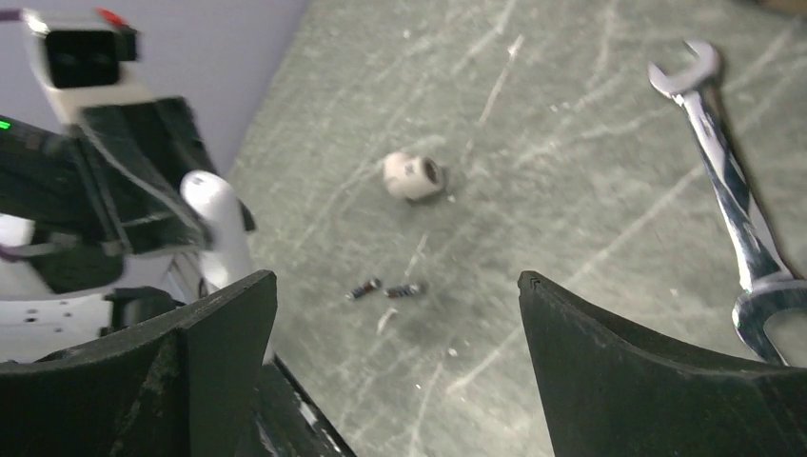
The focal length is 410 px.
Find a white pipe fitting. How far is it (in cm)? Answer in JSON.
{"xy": [413, 173], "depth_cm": 39.1}
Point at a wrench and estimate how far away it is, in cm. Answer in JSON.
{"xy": [775, 290], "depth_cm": 22.7}
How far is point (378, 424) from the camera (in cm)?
37.6
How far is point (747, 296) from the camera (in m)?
0.235
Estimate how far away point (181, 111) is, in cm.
28.8
